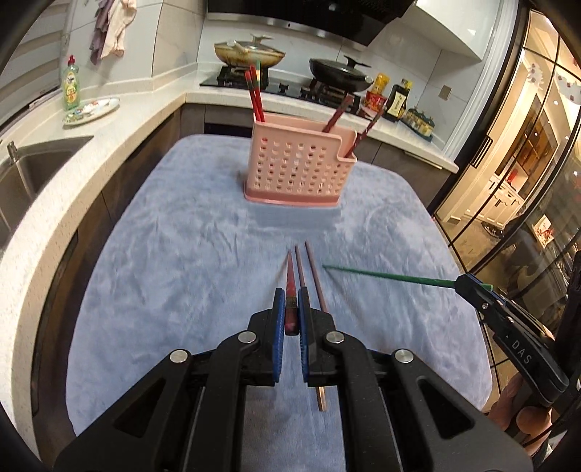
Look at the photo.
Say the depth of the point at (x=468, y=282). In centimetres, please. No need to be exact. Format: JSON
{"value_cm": 15}
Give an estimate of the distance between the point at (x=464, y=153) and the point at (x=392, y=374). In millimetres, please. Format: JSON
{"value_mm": 1332}
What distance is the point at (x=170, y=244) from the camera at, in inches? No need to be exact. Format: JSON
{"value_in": 11}
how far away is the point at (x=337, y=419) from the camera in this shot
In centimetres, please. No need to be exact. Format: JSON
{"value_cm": 19}
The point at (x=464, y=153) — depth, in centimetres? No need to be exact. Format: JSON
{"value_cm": 89}
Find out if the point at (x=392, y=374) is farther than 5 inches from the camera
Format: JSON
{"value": false}
